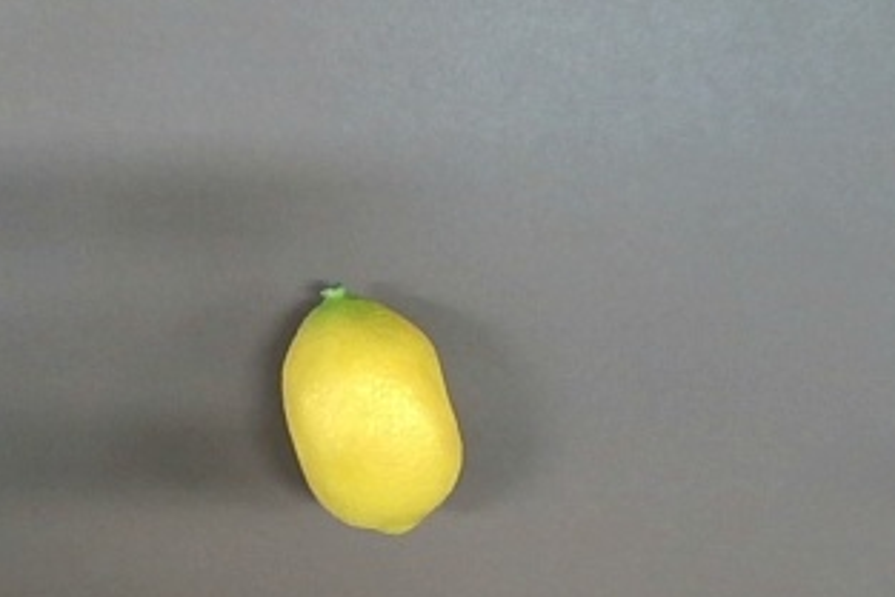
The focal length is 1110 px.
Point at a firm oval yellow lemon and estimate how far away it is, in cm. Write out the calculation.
Location: (370, 412)
Opposite edges: (331, 285), (405, 532)
Apparent size = sqrt((405 - 331)^2 + (532 - 285)^2) = 258 px
True size: about 9.5 cm
Depth = focal length * true size / apparent size = 1110 * 9.5 / 258 = 40.9 cm
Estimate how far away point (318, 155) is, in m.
0.412
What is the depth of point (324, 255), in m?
0.422
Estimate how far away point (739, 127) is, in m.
0.407
